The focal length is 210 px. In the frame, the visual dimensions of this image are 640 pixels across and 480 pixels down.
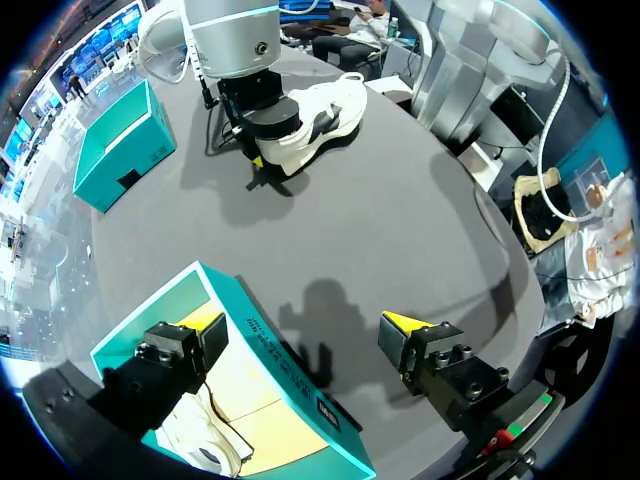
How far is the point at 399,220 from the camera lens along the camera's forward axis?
391mm

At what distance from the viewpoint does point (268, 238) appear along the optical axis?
0.374m

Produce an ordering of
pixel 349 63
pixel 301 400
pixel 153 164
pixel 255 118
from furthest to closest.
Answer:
pixel 349 63 > pixel 153 164 > pixel 255 118 > pixel 301 400

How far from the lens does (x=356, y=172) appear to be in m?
0.423

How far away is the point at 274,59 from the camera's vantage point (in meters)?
0.167

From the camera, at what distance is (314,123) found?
0.339 m

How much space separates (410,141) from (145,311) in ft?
2.094

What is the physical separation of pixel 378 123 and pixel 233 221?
431 mm

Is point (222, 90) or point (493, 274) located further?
point (493, 274)

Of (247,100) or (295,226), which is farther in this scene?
(295,226)

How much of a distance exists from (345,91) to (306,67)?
1.276ft

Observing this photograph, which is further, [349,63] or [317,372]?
[349,63]

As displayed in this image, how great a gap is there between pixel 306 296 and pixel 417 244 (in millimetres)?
232

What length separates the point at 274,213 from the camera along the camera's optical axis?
15.34 inches

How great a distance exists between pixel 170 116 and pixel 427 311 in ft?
2.923

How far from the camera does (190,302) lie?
0.278m

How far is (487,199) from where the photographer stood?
42.1 cm

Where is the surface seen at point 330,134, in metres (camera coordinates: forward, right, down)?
(0.389, 0.034, -0.212)

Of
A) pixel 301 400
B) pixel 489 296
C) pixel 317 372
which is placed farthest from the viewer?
pixel 489 296

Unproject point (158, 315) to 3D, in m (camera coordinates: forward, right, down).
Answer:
(0.228, -0.221, 0.108)

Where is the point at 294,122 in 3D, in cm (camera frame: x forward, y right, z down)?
(23.0, -2.3, -14.3)

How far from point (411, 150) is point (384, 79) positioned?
2.749ft

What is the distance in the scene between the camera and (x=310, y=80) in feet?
1.770
